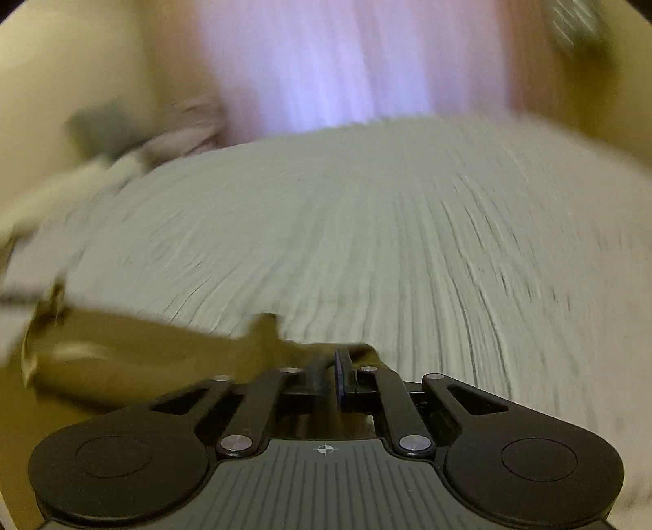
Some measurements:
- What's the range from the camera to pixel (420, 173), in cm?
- approximately 41.9cm
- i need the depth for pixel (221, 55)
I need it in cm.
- approximately 141.8cm
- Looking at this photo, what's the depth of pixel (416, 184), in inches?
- approximately 14.8in
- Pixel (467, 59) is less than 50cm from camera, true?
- no
